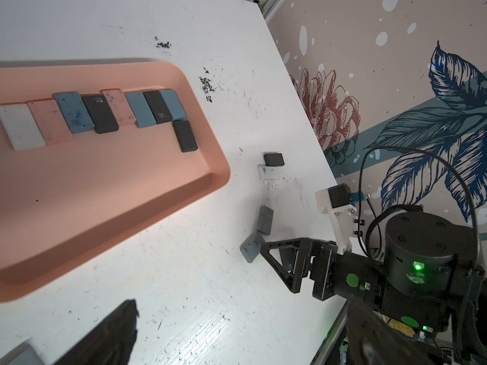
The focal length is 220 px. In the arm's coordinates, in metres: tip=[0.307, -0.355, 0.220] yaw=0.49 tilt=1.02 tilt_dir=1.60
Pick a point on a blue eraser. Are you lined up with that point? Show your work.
Blue eraser: pixel (76, 116)
Going straight down, the gripper lands at: (137, 293)
Offset right in the image ≈ -0.100 m
Offset up in the image ≈ 0.177 m
Image right, in the arm's axes = (cos(yaw), sin(yaw)) = (cos(0.49), sin(0.49)) = (0.882, 0.471)
Image up, in the arm's axes = (-sin(yaw), cos(yaw)) = (-0.471, 0.882)
Move = offset right · image right + offset up · image up = -0.100 · (0.882, 0.471) + 0.177 · (-0.471, 0.882) = (-0.172, 0.109) m
Target = tip + move = (0.307, -0.355) + (-0.172, 0.109) = (0.135, -0.246) m
Length of the move = √((-0.172)² + 0.109²) = 0.204 m
Lined up (within 0.02 m)? 0.204 ≥ 0.02, so no
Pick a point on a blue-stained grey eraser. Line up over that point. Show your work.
Blue-stained grey eraser: pixel (178, 115)
Going straight down, the gripper lands at: (137, 293)
Offset right in the image ≈ 0.016 m
Offset up in the image ≈ 0.232 m
Image right, in the arm's axes = (cos(yaw), sin(yaw)) = (cos(0.49), sin(0.49)) = (0.882, 0.471)
Image up, in the arm's axes = (-sin(yaw), cos(yaw)) = (-0.471, 0.882)
Move = offset right · image right + offset up · image up = 0.016 · (0.882, 0.471) + 0.232 · (-0.471, 0.882) = (-0.095, 0.212) m
Target = tip + move = (0.307, -0.355) + (-0.095, 0.212) = (0.212, -0.143) m
Length of the move = √((-0.095)² + 0.212²) = 0.232 m
Lined up before the move (within 0.02 m)? 0.232 ≥ 0.02, so no
